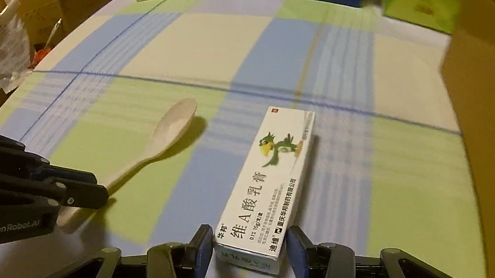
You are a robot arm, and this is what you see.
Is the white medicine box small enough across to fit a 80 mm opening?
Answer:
yes
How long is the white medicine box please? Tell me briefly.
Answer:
Best guess, 109 mm.
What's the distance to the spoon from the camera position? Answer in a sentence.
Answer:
Its depth is about 244 mm.
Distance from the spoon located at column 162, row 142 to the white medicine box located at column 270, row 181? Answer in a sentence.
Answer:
I'd say 123 mm.
